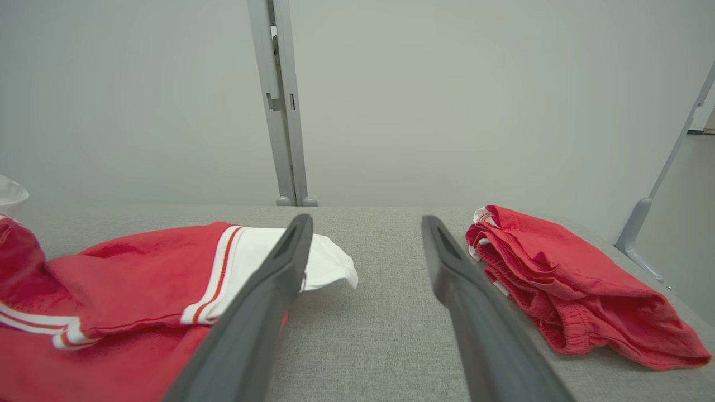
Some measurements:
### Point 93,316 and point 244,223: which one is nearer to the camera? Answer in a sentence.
Point 93,316 is in front.

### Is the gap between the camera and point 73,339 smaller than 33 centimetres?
yes

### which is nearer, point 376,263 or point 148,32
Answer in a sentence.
Pretty sure it's point 376,263.

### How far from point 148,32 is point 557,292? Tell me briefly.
Around 82.0 centimetres, point to point.

